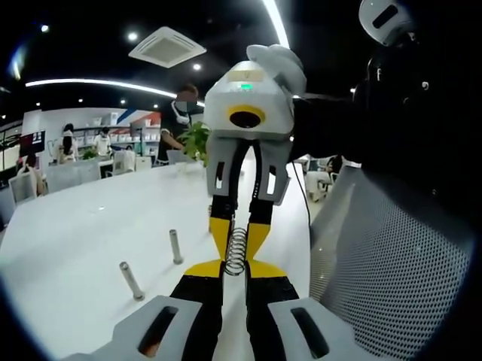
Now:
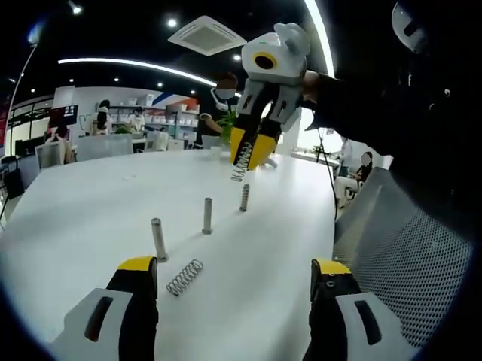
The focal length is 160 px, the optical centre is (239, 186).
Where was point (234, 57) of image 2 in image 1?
[194, 66]
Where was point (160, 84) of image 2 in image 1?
[123, 101]
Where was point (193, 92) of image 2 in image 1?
[156, 106]
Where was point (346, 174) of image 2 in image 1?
[316, 167]
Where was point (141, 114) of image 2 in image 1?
[106, 134]
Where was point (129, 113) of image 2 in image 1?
[95, 134]
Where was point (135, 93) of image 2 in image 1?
[99, 113]
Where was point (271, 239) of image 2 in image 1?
hidden
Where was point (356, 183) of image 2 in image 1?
[328, 176]
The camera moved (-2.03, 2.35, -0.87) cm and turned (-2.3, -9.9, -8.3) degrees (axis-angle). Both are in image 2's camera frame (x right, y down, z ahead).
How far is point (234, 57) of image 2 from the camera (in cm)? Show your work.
Same point in image 1: (194, 66)
Lens distortion: too large to triangulate
Depth ≈ 277.1 cm
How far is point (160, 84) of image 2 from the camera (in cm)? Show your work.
Same point in image 1: (123, 101)
Lens distortion: too large to triangulate
Depth ≈ 353.9 cm
